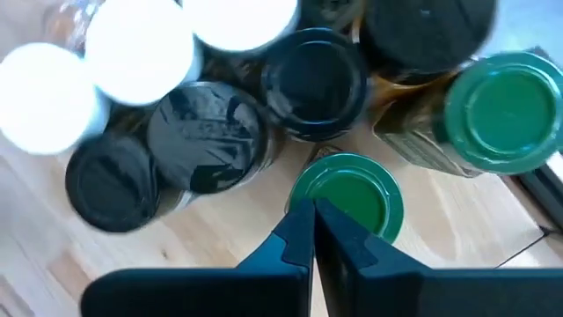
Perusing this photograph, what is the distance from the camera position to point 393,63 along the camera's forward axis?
10.0 centimetres

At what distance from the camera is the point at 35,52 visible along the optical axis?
0.11 metres

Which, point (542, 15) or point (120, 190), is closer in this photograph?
point (120, 190)

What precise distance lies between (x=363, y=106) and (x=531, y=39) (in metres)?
0.23

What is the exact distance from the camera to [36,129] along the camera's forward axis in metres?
0.11

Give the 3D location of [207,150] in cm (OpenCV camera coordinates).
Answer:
(-2.9, -0.3, 10.4)

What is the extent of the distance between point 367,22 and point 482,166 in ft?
0.21

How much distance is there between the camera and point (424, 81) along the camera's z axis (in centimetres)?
10.8

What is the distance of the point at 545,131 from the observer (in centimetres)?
9.4

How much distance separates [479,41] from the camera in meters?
0.10

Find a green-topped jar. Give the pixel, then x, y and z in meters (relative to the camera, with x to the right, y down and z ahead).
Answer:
(357, 191), at (0.027, 0.012, 0.105)

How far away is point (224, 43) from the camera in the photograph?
0.10 meters

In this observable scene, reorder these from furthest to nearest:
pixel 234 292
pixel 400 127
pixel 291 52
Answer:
pixel 400 127, pixel 291 52, pixel 234 292

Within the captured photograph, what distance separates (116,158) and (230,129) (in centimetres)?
5.1

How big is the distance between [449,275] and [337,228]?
1.71 inches

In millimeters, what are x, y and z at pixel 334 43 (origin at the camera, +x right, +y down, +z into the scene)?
(18, -42, 103)

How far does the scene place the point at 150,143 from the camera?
10.6 cm

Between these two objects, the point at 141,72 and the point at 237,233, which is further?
the point at 237,233
